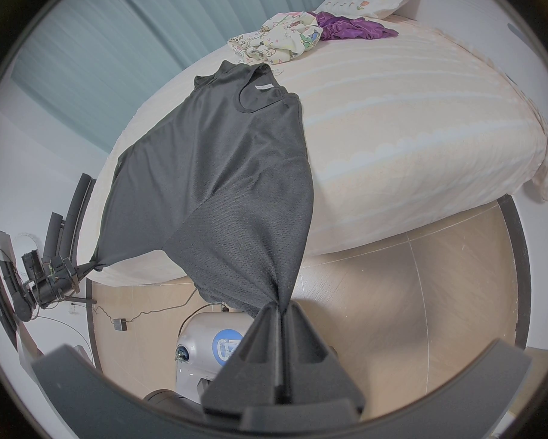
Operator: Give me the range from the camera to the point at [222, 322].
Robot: 32.1cm.
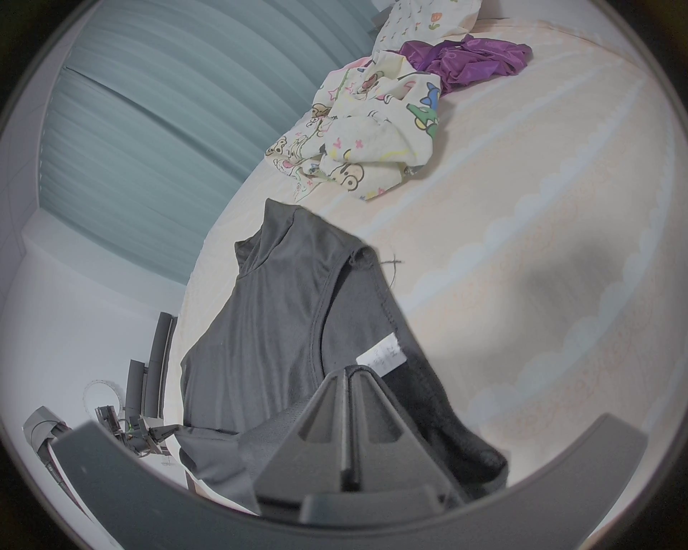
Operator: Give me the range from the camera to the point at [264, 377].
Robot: 17.2cm.
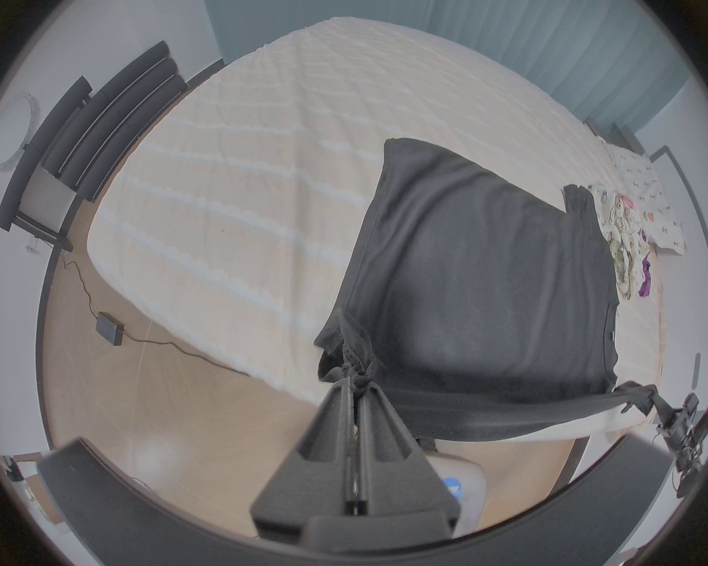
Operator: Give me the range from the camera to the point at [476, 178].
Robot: 24.4cm.
